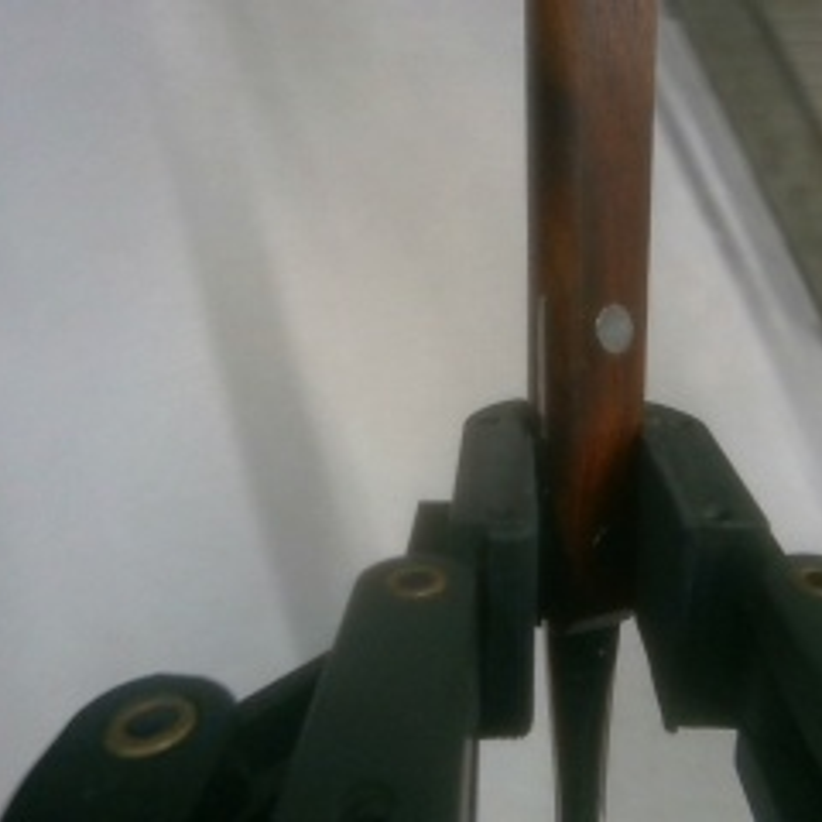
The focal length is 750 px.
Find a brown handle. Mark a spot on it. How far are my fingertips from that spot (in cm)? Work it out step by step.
Where the fingertips would meet: at (571, 455), depth ≈ 11.2 cm
Brown handle: at (590, 35), depth ≈ 7.7 cm
Ahead = object depth - fingertip depth = 7.7 - 11.2 = -3.5 cm
Right of the fingertips ≈ -0.1 cm
Down from the fingertips ≈ -4.5 cm
Straight-line distance = √(ahead² + right² + down²) = √((-3.5)² + (-0.1)² + (-4.5)²) = 5.7 cm
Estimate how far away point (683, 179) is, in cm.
23.6
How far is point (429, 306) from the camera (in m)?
0.190
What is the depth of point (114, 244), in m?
0.169
